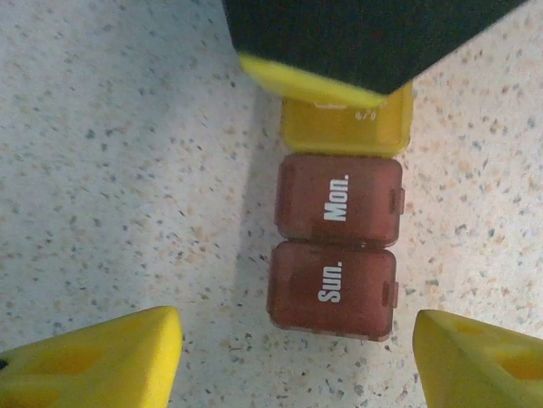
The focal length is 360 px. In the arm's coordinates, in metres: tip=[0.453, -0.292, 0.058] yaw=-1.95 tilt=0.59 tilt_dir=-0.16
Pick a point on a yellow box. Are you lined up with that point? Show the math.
Yellow box: at (346, 130)
Spot straight below the gripper: (305, 311)
Gap right in the image: about 0.013 m
Gap up in the image: about 0.058 m
Image right, in the arm's axes = (cos(yaw), sin(yaw)) = (cos(-1.95), sin(-1.95)) = (-0.370, -0.929)
Image up, in the arm's axes = (-sin(yaw), cos(yaw)) = (0.929, -0.370)
Move = gap right * image right + gap up * image up = 0.013 * (-0.370, -0.929) + 0.058 * (0.929, -0.370) = (0.049, -0.034) m
Target = tip + move = (0.453, -0.292) + (0.049, -0.034) = (0.502, -0.326) m
Length of the move = sqrt(0.049^2 + (-0.034)^2) = 0.060 m
Lined up (within 0.02 m)? 0.060 >= 0.02, so no
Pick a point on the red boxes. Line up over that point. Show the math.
Red boxes: at (336, 285)
Spot straight below the gripper: (305, 311)
Gap right in the image: about 0.010 m
Gap up in the image: about 0.009 m
Image right, in the arm's axes = (cos(yaw), sin(yaw)) = (cos(-1.95), sin(-1.95)) = (-0.370, -0.929)
Image up, in the arm's axes = (-sin(yaw), cos(yaw)) = (0.929, -0.370)
Move = gap right * image right + gap up * image up = 0.010 * (-0.370, -0.929) + 0.009 * (0.929, -0.370) = (0.005, -0.013) m
Target = tip + move = (0.453, -0.292) + (0.005, -0.013) = (0.458, -0.305) m
Length of the move = sqrt(0.005^2 + (-0.013)^2) = 0.014 m
Lined up before the move (within 0.02 m)? 0.014 < 0.02, so yes
